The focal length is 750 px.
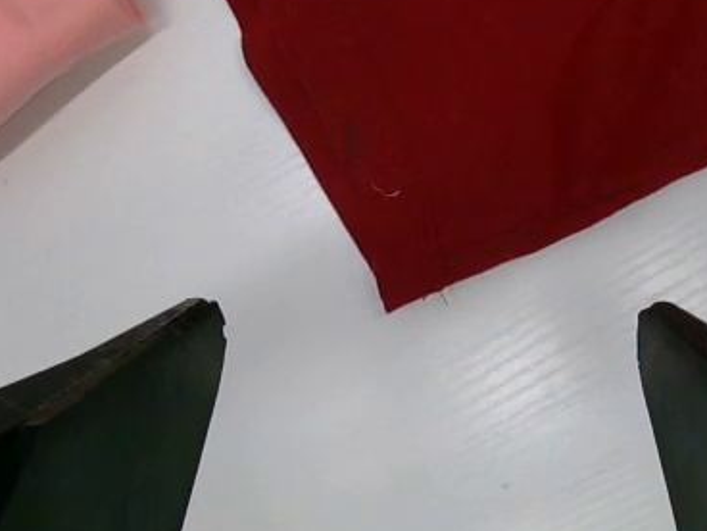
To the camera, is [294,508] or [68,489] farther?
[294,508]

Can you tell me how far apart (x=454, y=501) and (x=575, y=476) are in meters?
0.047

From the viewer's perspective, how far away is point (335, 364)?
0.930 feet

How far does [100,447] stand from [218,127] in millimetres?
182

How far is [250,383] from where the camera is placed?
29.5 centimetres

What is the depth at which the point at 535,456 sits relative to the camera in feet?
0.887

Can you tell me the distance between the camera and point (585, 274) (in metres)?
0.249

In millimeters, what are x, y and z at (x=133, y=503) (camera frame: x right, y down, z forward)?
(-32, 35, 117)

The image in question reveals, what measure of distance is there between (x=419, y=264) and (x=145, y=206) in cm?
10.5

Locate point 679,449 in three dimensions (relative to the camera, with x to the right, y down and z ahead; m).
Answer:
(0.054, 0.031, 0.120)

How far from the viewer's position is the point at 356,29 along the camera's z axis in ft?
0.811

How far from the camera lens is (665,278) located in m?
0.242

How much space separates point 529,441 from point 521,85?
127mm

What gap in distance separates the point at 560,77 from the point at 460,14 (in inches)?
1.50

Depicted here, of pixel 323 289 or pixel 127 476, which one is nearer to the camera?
pixel 127 476

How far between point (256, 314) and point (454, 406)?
8.0cm

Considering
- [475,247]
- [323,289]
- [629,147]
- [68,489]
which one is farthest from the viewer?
[323,289]

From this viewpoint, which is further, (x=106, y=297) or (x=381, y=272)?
(x=106, y=297)

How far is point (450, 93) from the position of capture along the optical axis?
24.4cm

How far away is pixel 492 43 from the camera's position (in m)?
0.236

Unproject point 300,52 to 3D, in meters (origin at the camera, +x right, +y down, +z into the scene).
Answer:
(-0.017, -0.071, 0.254)

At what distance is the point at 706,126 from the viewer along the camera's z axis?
224 millimetres

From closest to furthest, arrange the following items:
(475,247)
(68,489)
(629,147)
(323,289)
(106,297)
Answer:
(68,489), (629,147), (475,247), (323,289), (106,297)
